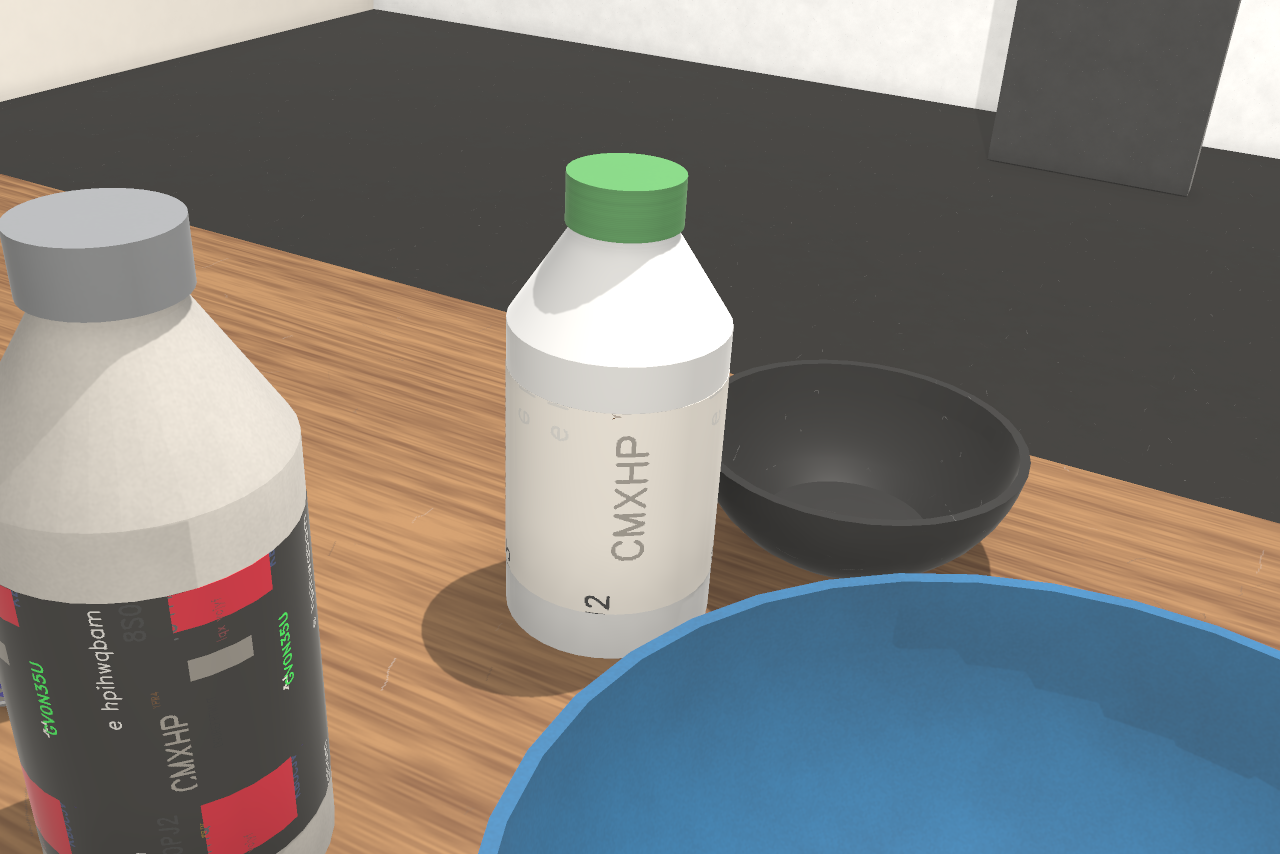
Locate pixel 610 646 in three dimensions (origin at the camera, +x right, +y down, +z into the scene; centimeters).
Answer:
(-0.8, 6.0, 34.5)

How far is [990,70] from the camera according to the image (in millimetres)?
3361

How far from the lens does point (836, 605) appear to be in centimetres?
26.7

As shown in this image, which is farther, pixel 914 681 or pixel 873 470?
pixel 873 470

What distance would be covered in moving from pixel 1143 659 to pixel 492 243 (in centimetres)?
216.9

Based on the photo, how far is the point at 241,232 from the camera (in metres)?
2.349

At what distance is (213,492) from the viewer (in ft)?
0.721

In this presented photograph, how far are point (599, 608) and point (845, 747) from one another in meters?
0.089

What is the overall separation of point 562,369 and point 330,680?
10.5 centimetres

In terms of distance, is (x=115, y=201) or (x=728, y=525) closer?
(x=115, y=201)

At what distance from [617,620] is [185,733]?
0.131m

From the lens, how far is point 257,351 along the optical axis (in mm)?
500

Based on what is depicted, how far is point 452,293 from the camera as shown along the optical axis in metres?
2.153

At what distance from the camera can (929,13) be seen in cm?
337.0

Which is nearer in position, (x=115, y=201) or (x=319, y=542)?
(x=115, y=201)

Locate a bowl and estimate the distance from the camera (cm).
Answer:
[864, 466], 42.9 cm

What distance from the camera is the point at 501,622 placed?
35.9 centimetres

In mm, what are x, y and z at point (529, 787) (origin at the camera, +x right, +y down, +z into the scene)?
(-18, 60, 213)
